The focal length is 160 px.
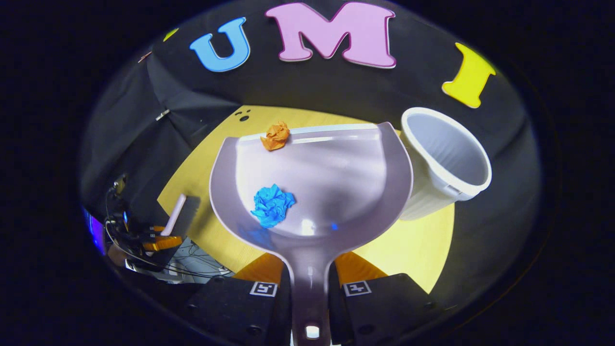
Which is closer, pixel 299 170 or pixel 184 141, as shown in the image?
pixel 299 170

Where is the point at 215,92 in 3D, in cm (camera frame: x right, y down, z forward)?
(-57.4, -57.4, 71.7)

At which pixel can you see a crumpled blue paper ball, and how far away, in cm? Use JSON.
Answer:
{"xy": [272, 205], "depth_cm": 15.8}

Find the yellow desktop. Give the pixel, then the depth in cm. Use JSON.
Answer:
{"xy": [409, 246], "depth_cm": 32.1}

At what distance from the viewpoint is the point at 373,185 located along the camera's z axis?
0.155 meters

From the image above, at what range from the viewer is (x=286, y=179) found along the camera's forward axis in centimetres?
17.4

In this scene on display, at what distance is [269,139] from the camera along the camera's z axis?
17.8 cm

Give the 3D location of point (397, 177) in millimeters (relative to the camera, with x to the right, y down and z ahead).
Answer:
(91, 4, 138)

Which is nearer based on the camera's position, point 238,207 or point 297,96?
point 238,207

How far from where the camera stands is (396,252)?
31.9 cm

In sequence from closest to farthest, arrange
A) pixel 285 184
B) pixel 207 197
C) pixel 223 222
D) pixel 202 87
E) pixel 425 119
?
pixel 223 222 < pixel 285 184 < pixel 425 119 < pixel 207 197 < pixel 202 87

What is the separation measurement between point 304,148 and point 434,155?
1.222 ft

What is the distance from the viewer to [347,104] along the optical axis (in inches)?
22.95

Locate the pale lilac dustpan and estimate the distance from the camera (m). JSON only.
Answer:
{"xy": [326, 178], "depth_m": 0.168}

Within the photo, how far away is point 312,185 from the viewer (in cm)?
16.7

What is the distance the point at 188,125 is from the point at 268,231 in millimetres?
1003

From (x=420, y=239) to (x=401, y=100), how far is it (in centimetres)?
53.3

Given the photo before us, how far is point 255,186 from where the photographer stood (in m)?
0.172

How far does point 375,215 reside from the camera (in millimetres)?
132

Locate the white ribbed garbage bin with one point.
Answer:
(445, 160)

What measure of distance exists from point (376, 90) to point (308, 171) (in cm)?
49.8
